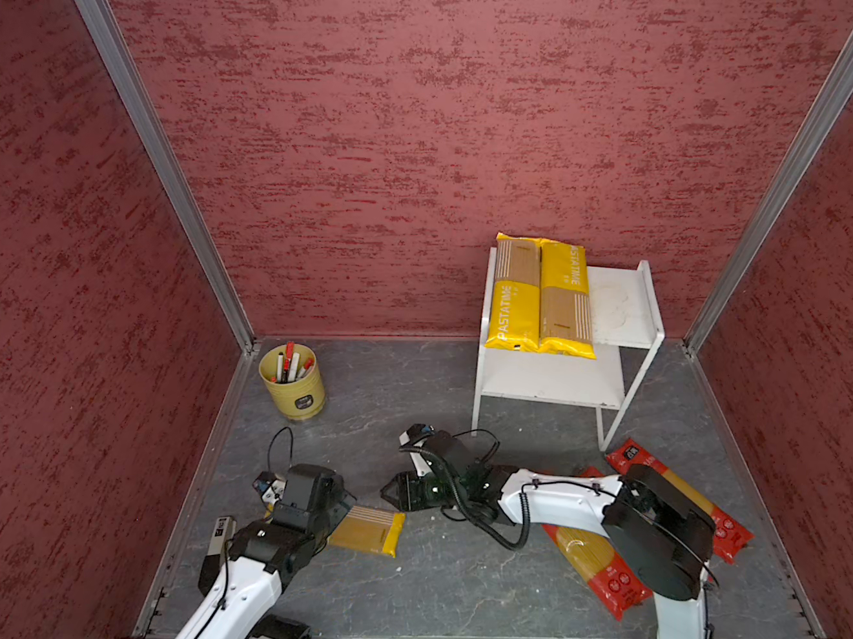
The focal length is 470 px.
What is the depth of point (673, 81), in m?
0.794
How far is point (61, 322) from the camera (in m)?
0.672
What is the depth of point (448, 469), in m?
0.696
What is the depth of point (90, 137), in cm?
73.6
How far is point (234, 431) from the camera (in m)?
1.053
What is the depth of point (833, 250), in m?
0.828
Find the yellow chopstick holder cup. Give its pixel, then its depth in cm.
(291, 374), 102.2 cm
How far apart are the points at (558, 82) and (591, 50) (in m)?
0.063
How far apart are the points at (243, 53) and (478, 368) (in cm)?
65.4
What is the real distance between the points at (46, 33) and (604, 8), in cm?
80.3
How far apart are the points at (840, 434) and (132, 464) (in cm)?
123.6
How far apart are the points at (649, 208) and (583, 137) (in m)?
0.225
